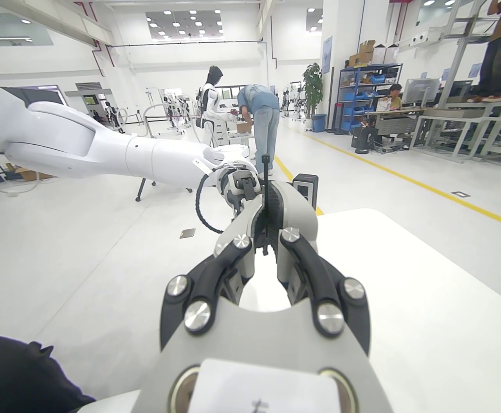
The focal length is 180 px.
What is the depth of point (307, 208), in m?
0.110
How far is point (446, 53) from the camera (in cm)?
362.6
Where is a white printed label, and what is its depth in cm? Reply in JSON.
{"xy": [227, 386], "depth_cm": 4.4}
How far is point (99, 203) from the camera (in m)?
2.254
